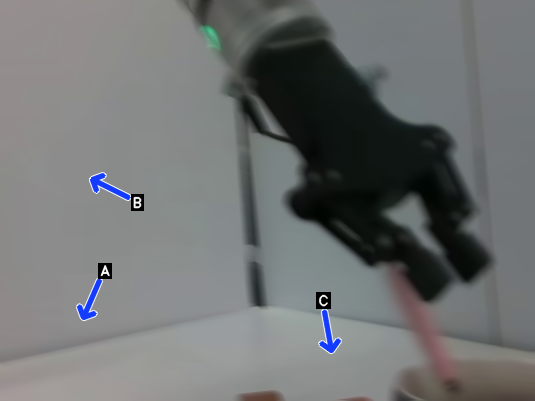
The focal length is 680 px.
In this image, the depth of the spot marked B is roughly 88.1 cm.
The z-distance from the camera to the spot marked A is 87.6 cm.
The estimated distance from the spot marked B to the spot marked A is 17.4 cm.
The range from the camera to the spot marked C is 73.9 cm.
